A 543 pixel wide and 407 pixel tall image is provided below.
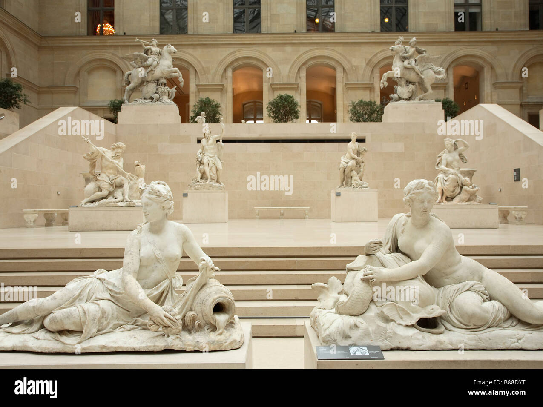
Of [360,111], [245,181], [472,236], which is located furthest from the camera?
[360,111]

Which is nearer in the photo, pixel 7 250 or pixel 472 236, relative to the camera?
pixel 7 250

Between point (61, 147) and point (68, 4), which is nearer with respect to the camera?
point (61, 147)

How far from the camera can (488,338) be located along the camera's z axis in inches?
119

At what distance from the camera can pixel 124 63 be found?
83.3 feet

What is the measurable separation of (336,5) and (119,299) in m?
26.6

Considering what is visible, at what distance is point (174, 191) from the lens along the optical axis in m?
16.2

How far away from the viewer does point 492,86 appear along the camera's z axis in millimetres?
24966

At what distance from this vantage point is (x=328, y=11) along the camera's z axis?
26.6 meters

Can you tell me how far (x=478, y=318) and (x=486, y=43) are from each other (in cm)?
2666

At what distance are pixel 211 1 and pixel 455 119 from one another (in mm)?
16246

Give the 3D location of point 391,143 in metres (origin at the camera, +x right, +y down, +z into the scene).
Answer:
(4.52, -2.25, 16.52)

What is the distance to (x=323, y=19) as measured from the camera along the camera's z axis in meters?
26.6

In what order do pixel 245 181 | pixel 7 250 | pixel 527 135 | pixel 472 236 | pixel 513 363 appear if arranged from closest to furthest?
pixel 513 363 < pixel 7 250 < pixel 472 236 < pixel 527 135 < pixel 245 181

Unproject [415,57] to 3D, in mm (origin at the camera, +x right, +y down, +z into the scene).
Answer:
(5763, -5822, 17505)

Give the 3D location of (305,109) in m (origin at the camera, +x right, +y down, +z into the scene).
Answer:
(1.94, -5.38, 25.01)

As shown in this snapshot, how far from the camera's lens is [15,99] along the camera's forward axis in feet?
49.2

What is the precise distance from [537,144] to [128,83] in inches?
629

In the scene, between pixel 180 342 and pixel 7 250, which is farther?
pixel 7 250

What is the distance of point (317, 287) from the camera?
144 inches

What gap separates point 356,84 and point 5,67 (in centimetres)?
1862

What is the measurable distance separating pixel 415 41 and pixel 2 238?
15107 mm

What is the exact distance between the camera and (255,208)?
15.5 meters
